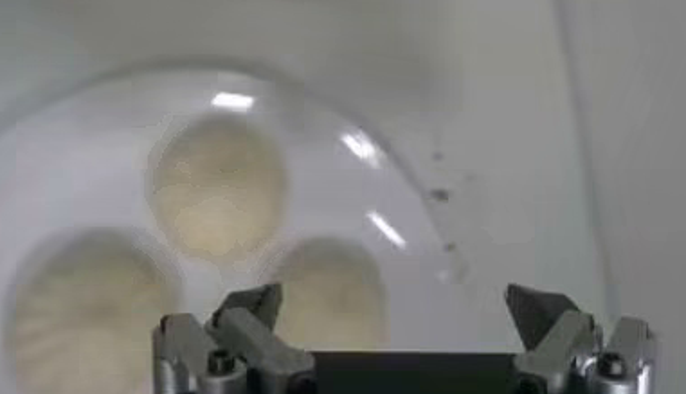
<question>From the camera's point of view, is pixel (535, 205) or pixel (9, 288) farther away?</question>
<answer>pixel (535, 205)</answer>
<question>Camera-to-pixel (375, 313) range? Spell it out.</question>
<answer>three hundred seventy-seven millimetres</answer>
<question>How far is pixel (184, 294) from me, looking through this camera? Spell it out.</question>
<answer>three hundred forty-four millimetres</answer>
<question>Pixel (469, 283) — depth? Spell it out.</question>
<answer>three hundred ninety-four millimetres</answer>
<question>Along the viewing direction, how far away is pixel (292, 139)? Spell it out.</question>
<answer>three hundred seventy-four millimetres</answer>
